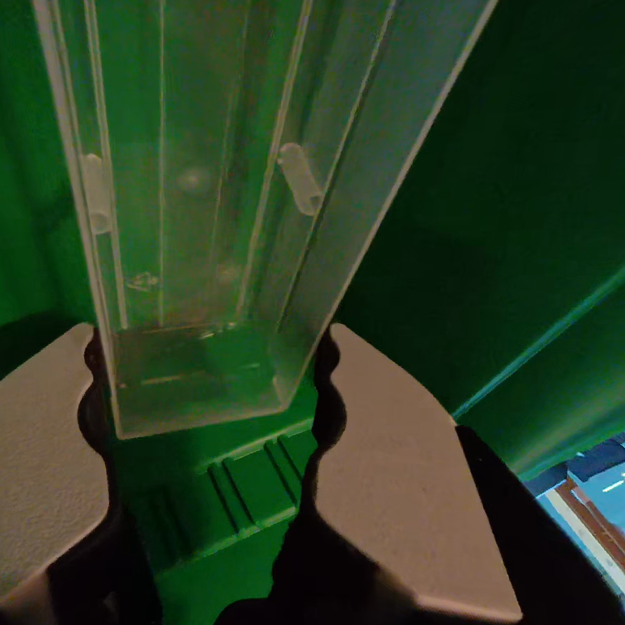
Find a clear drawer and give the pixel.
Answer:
(198, 67)

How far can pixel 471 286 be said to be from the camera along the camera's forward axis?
14.0 cm

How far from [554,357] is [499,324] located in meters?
0.015

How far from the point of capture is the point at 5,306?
4.61 inches

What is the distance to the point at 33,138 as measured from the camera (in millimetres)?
94

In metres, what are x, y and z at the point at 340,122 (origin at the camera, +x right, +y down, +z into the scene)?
(0.003, -0.036, 0.099)

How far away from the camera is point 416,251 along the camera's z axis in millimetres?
150

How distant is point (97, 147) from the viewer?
9.2cm

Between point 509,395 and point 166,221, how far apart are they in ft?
0.341

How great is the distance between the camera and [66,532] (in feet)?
0.199

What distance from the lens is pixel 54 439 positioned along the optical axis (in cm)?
7.7

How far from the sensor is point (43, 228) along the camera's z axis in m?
0.109

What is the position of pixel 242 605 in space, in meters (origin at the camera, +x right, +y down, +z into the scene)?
(-0.018, 0.072, 0.110)
